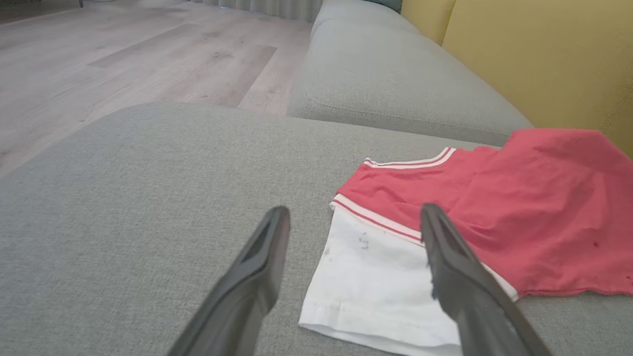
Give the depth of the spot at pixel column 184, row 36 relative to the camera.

227.9 centimeters

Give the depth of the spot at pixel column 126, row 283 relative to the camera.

22.2 centimeters

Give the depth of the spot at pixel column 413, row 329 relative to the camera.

20.5 centimeters

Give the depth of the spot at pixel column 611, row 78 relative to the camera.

56.9 centimeters

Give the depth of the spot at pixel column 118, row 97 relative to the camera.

135.0 centimeters

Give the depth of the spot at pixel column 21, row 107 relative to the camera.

118.5 centimeters

